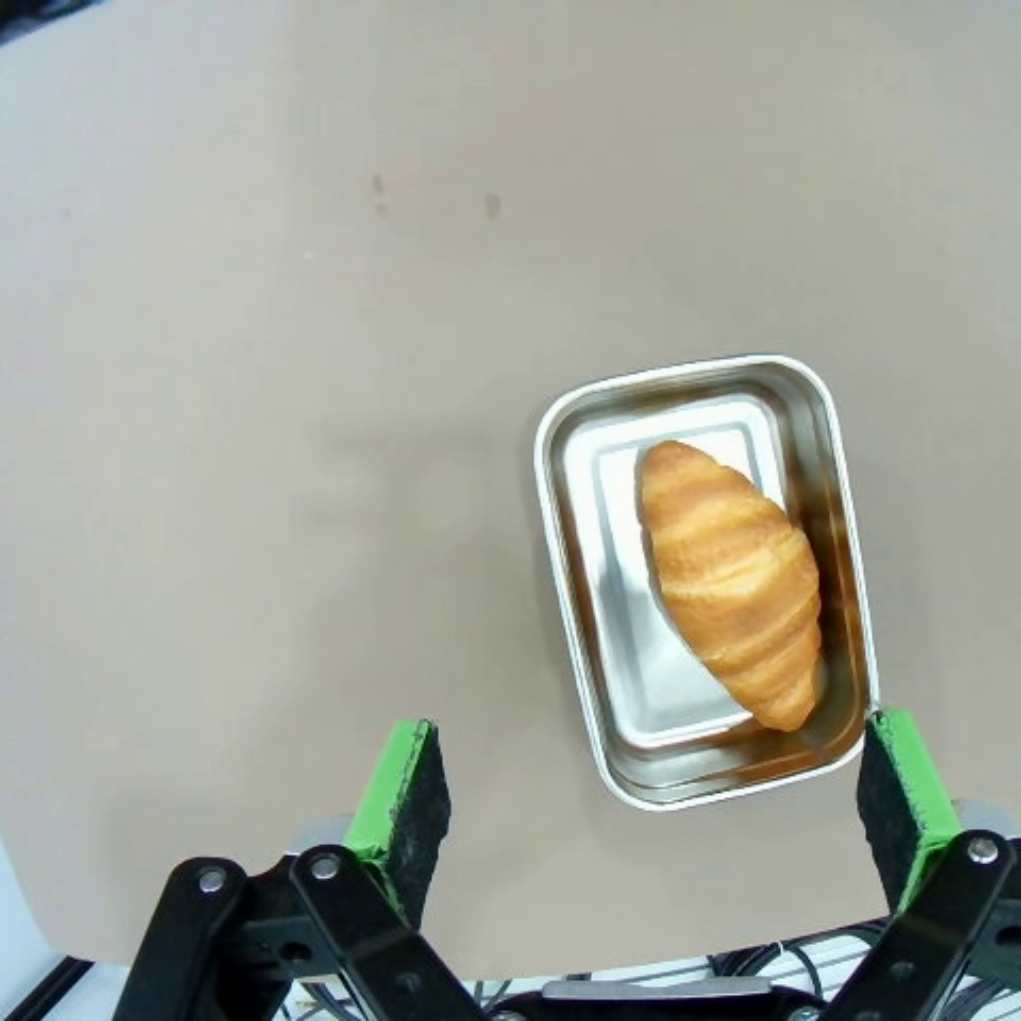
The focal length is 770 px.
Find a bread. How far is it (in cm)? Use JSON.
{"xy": [734, 564], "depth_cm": 32.0}
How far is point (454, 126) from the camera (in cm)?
34.3
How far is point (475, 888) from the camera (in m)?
0.373
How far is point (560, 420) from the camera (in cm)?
33.7
